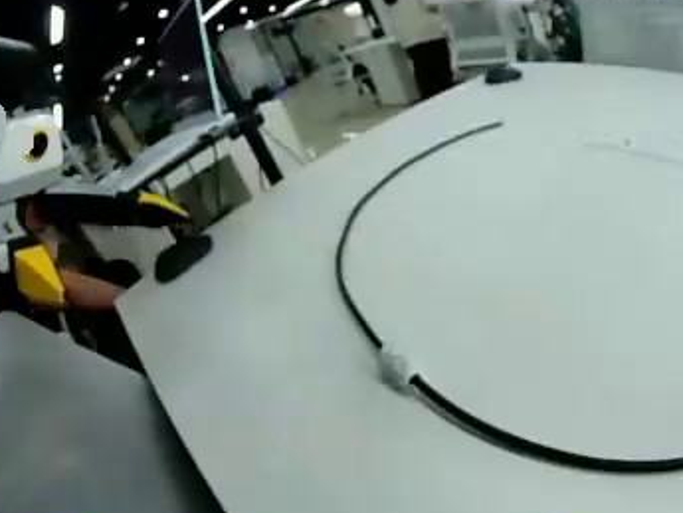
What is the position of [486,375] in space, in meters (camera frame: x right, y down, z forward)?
(0.087, 0.067, 0.231)

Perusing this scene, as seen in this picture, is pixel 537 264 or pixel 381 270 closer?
pixel 537 264

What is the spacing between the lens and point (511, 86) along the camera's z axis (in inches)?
26.90

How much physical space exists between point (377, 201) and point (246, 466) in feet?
1.051

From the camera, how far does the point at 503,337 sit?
9.77 inches

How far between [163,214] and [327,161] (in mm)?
345

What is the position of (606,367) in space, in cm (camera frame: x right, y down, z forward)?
(15.4, 5.5, 20.0)

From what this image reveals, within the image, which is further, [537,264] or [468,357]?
[537,264]

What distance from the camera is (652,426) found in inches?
6.28

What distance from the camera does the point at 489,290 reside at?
0.946ft

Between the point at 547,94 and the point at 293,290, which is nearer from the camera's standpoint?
the point at 293,290

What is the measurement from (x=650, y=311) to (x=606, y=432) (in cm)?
9.7

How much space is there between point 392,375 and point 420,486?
0.077 metres

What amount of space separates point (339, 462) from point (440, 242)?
211 millimetres

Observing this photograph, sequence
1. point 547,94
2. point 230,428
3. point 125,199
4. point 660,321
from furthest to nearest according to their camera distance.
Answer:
1. point 547,94
2. point 125,199
3. point 230,428
4. point 660,321

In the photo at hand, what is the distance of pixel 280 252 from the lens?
1.491ft

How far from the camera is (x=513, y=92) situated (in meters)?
0.650

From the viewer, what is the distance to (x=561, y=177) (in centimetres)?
38.0

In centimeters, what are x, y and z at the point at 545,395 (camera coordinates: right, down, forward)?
(11.5, 7.1, 20.4)

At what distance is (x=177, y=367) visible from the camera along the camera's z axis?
35.1 cm

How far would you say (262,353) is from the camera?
32.2 cm

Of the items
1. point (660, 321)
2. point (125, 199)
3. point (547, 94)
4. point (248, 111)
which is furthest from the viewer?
point (248, 111)

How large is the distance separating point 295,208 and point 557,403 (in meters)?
0.407
